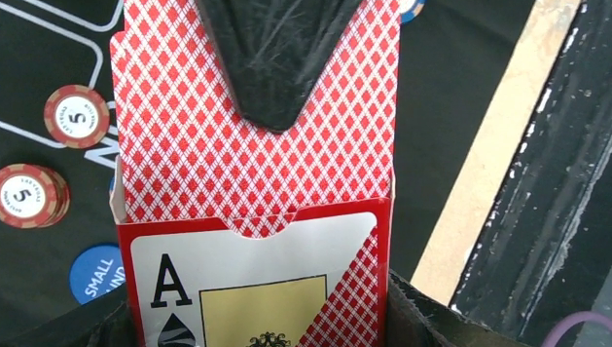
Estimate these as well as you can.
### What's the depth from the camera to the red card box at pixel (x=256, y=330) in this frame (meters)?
About 0.098 m.

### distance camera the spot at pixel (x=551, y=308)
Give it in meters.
Close to 0.323 m.

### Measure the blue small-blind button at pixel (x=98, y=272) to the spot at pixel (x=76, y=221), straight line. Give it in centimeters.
My estimate is 3.7 cm.

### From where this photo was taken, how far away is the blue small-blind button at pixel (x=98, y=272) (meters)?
Maybe 0.273 m.

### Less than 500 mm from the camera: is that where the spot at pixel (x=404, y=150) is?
Yep

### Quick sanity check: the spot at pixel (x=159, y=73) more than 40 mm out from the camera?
Yep

